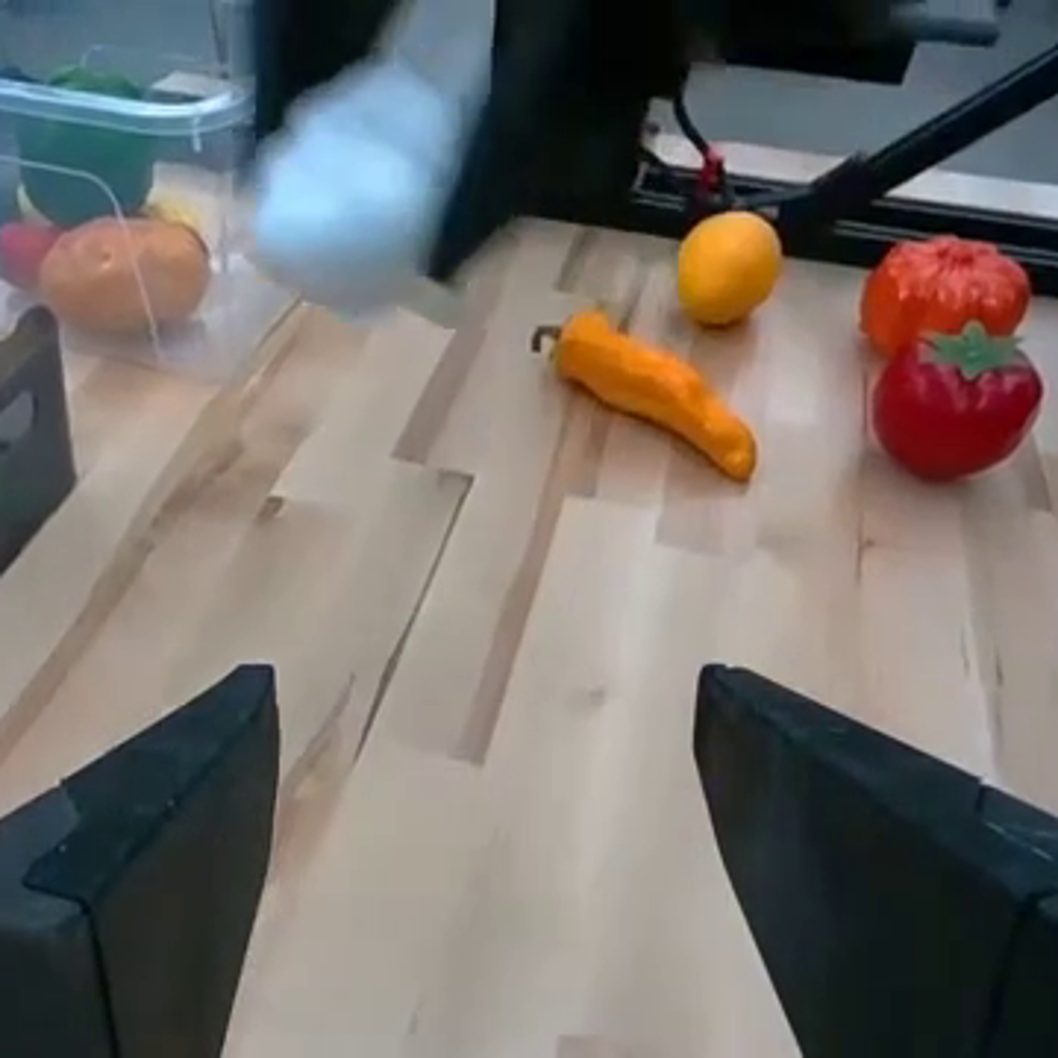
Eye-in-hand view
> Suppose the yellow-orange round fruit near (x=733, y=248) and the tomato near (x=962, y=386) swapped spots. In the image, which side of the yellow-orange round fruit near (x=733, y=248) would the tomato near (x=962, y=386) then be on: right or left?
left
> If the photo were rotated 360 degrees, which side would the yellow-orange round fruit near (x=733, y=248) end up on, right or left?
right
